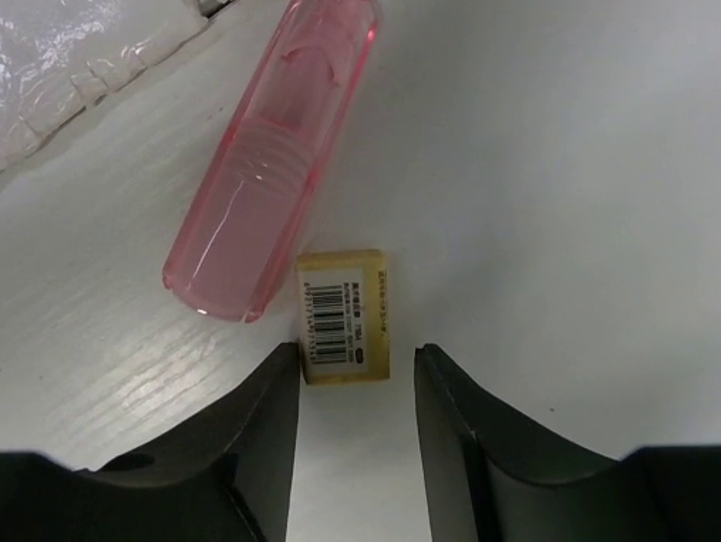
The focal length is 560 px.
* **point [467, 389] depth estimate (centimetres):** 10.9
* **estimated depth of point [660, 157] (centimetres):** 14.8
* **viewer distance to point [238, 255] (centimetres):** 13.5
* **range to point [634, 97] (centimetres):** 14.4
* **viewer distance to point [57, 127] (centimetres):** 13.6
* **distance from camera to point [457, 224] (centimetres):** 14.7
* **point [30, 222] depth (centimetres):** 14.0
